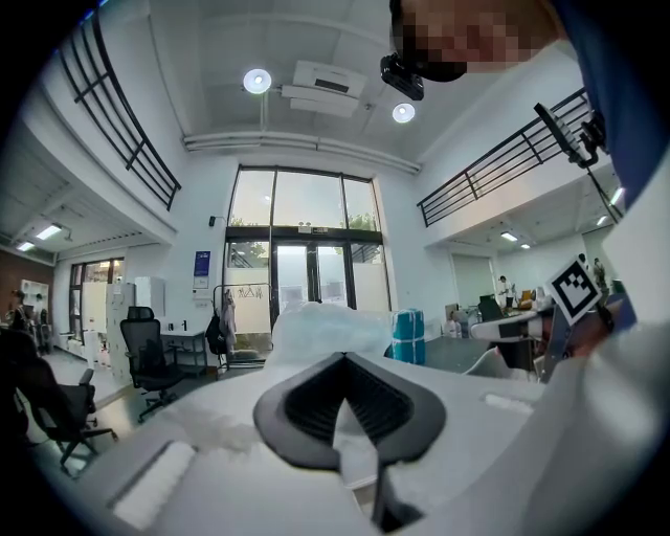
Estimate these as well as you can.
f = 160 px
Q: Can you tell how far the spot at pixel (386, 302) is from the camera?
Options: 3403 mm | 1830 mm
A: 3403 mm
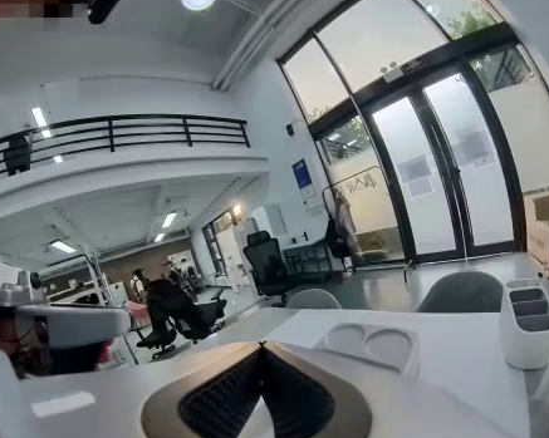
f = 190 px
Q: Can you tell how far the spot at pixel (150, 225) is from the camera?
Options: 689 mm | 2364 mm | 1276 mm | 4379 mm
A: 4379 mm
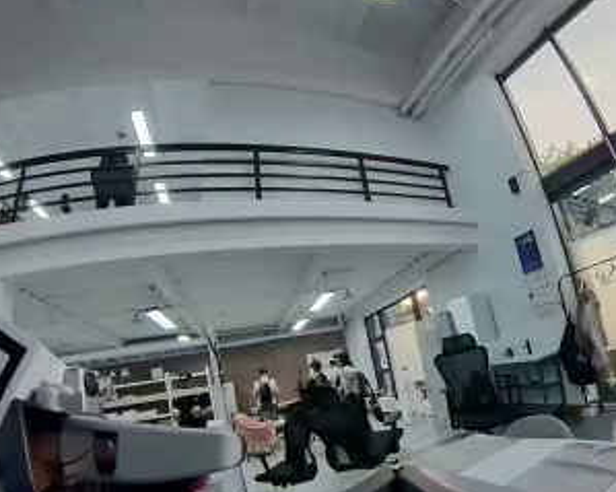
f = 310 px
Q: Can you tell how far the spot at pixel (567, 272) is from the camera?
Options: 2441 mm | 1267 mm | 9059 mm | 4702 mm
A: 2441 mm
